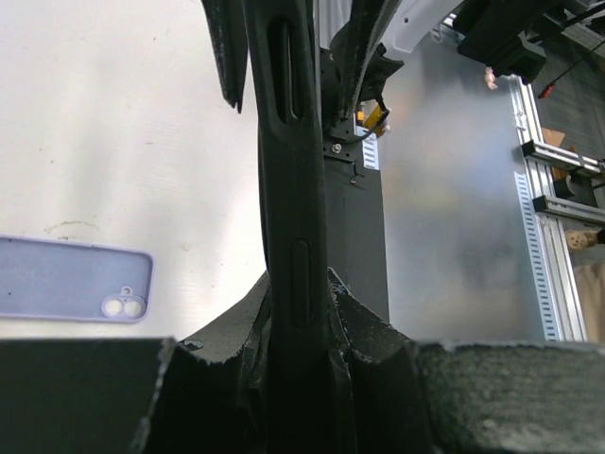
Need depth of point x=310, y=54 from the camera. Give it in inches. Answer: 2.9
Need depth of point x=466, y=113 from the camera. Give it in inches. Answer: 28.2
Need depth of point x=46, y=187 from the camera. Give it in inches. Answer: 14.9
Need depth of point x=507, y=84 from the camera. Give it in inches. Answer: 31.9
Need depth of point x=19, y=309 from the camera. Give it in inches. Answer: 13.3
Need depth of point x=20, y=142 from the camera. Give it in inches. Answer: 15.1
